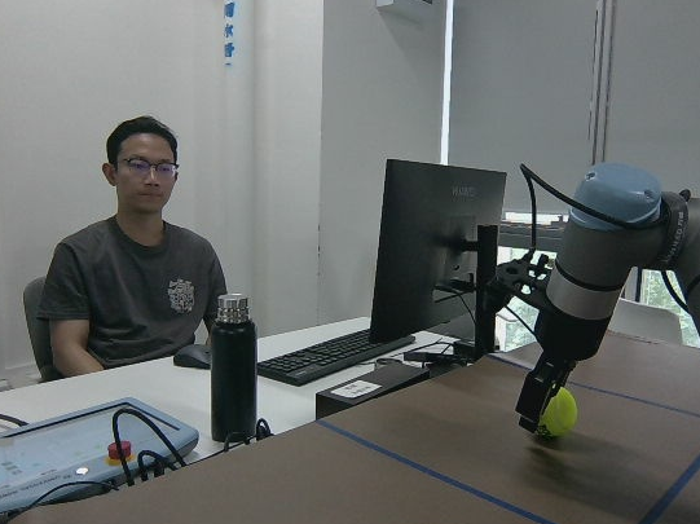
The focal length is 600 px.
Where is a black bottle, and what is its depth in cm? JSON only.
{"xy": [233, 368], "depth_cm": 92.4}
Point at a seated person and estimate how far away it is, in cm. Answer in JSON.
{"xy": [132, 277], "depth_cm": 159.3}
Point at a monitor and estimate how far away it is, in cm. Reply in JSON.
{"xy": [439, 245], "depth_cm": 115.7}
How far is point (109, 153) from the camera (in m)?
1.61
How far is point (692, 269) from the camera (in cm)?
54.1
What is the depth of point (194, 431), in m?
0.91
